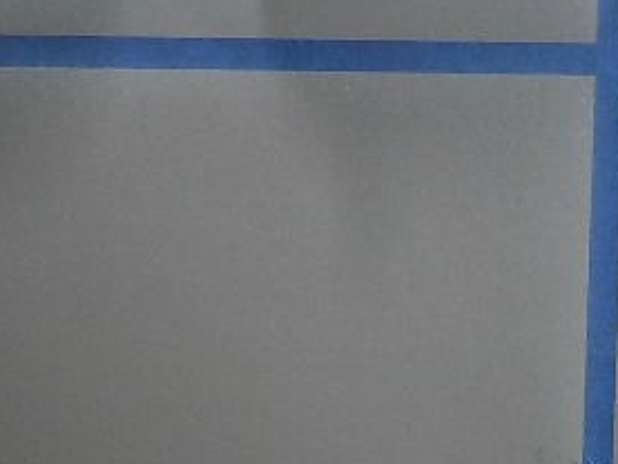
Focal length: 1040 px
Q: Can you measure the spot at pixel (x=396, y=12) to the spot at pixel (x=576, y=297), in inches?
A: approximately 4.2 inches
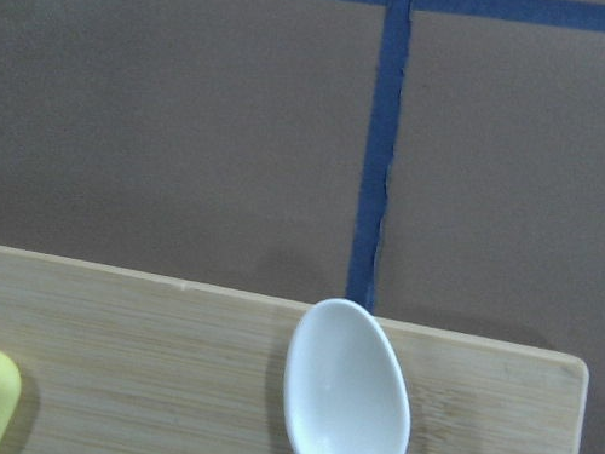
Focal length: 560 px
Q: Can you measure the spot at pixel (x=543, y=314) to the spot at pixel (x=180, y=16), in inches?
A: approximately 6.1 inches
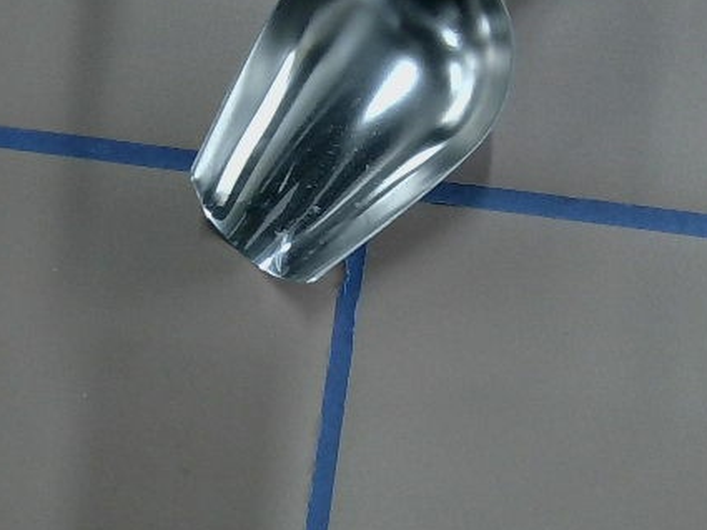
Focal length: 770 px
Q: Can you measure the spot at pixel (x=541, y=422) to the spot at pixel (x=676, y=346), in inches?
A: approximately 2.6 inches
